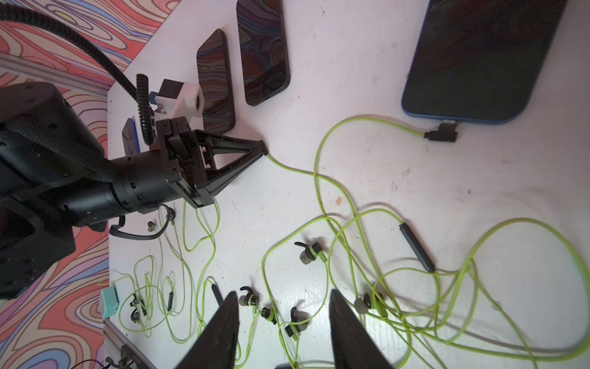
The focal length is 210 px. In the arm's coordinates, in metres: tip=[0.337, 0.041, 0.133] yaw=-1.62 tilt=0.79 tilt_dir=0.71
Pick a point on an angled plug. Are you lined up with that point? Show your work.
Angled plug: pixel (442, 135)
Spot straight below the gripper: (286, 302)
Offset right in the picture: about 0.066 m
Offset up in the picture: about 0.090 m
Picture right, in the arm's axes = (cos(yaw), sin(yaw)) = (cos(-1.62), sin(-1.62)) = (-0.049, -0.999)
Picture up, in the arm's axes = (-sin(yaw), cos(yaw)) = (0.999, -0.049)
Move = offset right * picture right + offset up * picture up = 0.066 * (-0.049, -0.999) + 0.090 * (0.999, -0.049) = (0.087, -0.070) m
Goal = tip + move = (0.337, 0.041) + (0.087, -0.070) = (0.424, -0.029) m
Length of the move = sqrt(0.087^2 + (-0.070)^2) = 0.112 m
Lined up (within 0.02 m)? 0.112 >= 0.02, so no
